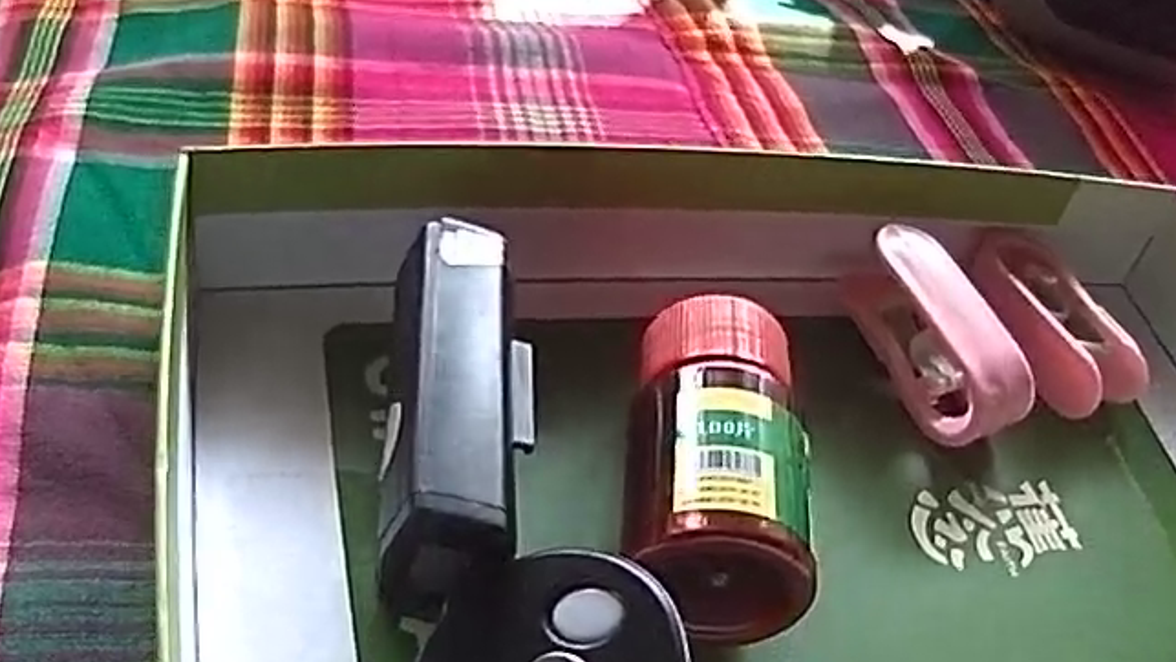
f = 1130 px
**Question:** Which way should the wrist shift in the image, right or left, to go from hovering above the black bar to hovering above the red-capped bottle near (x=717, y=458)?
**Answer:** right

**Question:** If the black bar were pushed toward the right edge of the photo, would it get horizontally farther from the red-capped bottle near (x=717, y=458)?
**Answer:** no

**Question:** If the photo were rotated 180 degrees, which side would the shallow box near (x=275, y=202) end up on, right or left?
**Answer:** right

